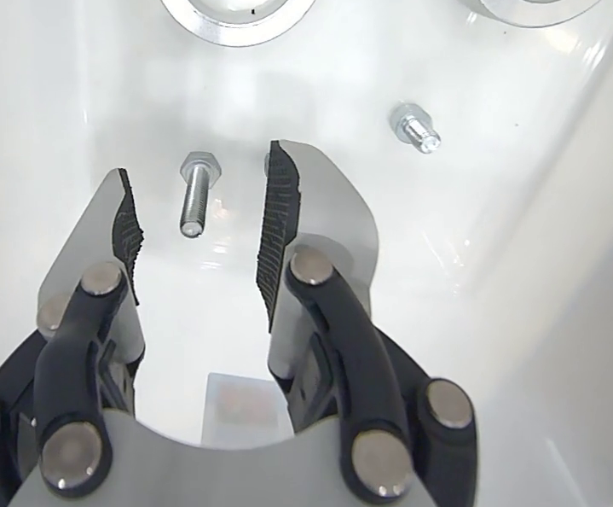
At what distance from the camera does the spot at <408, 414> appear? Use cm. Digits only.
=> 7.9
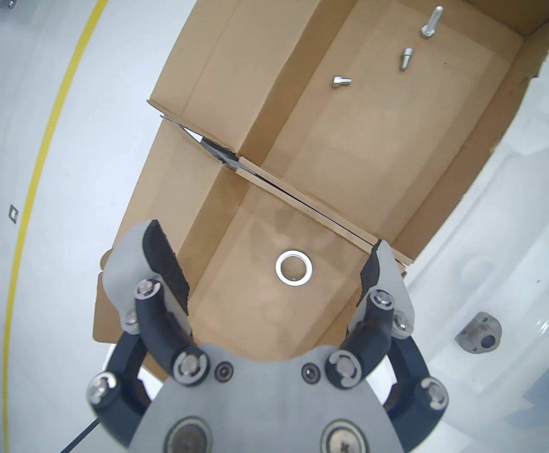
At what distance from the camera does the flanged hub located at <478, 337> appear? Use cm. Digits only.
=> 22.7
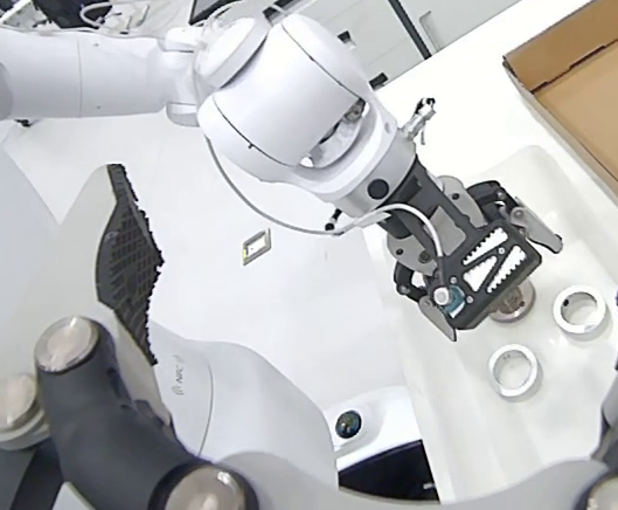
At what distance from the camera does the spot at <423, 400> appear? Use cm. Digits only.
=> 51.3
